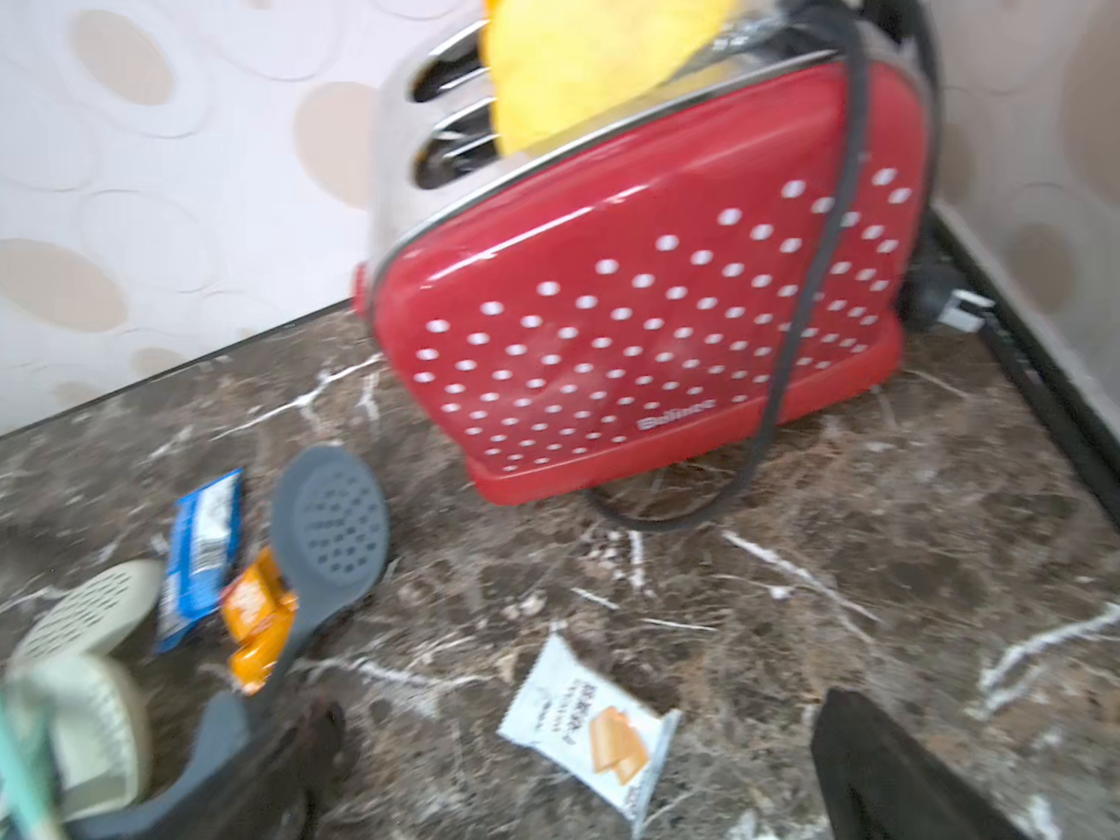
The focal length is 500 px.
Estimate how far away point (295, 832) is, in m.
0.082
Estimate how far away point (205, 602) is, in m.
0.358
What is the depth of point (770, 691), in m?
0.256
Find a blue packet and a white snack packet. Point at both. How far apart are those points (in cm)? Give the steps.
Blue packet: at (210, 508), depth ≈ 40.0 cm
White snack packet: at (575, 718), depth ≈ 26.3 cm
Difference across the image ≈ 30.4 cm
Depth difference = 40.0 − 26.3 = 13.7 cm
Distance = √(difference across the image² + depth difference²) = √(30.4² + 13.7²) = 33.3 cm
